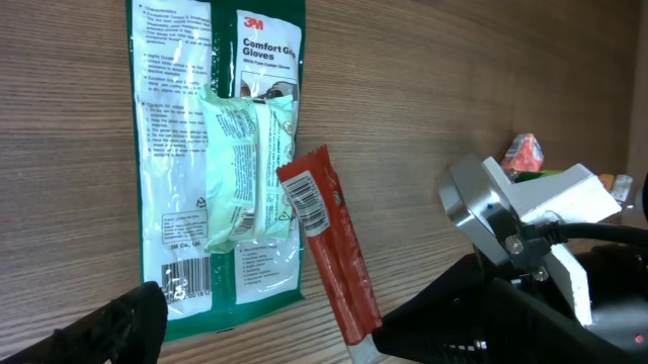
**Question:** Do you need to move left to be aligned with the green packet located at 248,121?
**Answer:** yes

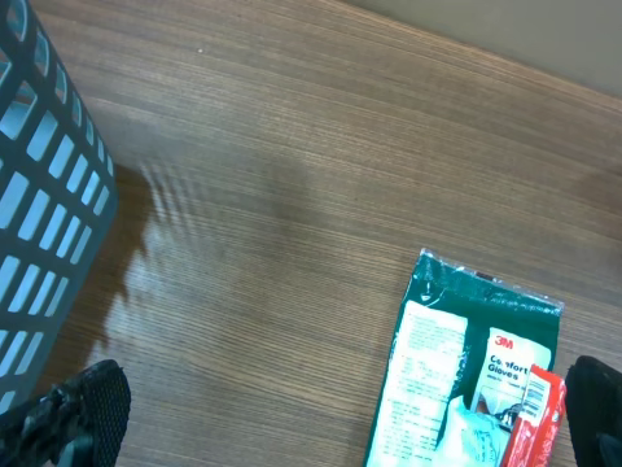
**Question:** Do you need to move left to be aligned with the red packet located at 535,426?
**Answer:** no

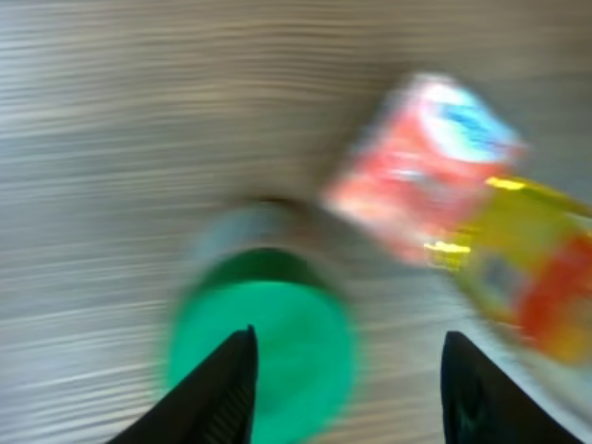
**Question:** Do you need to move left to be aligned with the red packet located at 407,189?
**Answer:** no

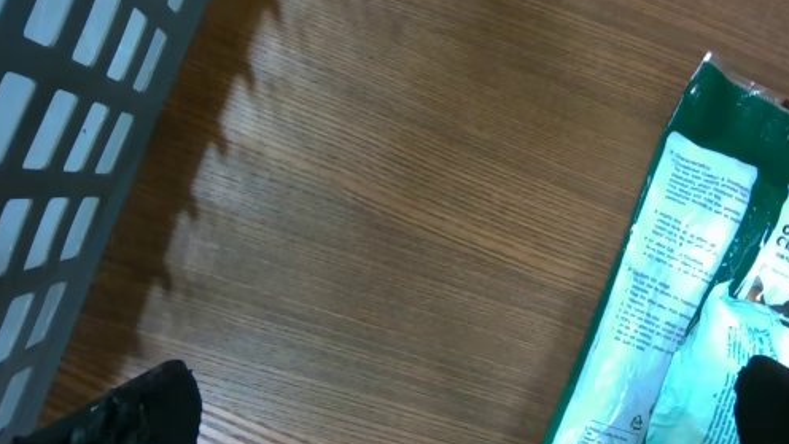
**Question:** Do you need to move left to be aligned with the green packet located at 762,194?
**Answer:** no

